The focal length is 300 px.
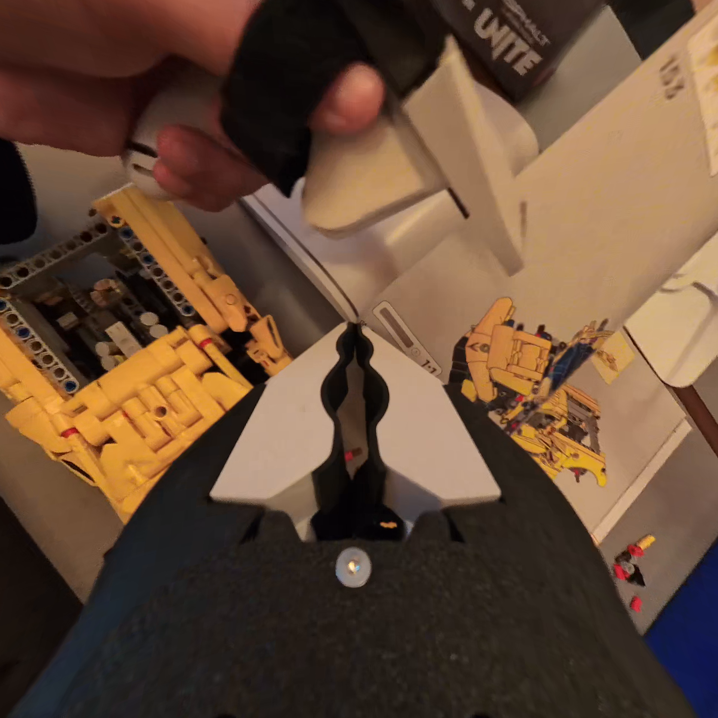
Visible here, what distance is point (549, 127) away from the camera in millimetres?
262

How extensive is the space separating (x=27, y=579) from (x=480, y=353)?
0.878 ft

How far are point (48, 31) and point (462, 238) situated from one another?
0.472 feet

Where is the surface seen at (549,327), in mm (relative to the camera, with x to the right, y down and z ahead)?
(88, -15, 140)

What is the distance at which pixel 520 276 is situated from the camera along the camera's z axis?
13.5 cm

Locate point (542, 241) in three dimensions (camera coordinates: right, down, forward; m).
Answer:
(0.075, -0.048, 0.123)

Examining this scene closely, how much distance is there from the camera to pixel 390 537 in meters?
0.20

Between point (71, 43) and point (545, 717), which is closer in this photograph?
point (545, 717)

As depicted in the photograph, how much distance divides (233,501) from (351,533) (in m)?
0.17

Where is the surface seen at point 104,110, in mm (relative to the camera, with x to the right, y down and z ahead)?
(-88, -86, 104)

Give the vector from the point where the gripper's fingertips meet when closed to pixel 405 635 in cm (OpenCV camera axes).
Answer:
(0.7, 5.4, -11.0)

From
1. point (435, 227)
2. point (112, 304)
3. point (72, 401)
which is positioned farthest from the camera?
point (435, 227)

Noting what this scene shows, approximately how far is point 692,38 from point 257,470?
200 mm

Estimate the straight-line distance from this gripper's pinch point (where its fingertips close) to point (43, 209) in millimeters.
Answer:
209

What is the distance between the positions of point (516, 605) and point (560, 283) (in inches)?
5.04

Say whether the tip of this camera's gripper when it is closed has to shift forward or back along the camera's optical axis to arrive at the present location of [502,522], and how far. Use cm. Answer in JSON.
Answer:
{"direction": "back", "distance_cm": 9.3}

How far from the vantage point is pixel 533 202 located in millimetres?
116

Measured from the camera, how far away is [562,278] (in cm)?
13.0

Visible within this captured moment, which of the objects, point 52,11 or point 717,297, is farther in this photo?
point 717,297

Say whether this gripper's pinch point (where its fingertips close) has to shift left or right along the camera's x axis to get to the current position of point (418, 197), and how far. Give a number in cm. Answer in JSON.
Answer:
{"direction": "right", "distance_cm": 1.9}

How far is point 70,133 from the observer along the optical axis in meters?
0.10

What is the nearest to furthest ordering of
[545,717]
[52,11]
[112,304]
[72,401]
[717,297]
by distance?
[545,717], [52,11], [72,401], [112,304], [717,297]

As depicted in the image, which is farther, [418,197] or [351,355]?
[351,355]

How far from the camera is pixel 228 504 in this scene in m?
0.06

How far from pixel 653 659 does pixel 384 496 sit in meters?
0.05

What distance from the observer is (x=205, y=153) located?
0.11 meters

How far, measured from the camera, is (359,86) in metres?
0.07
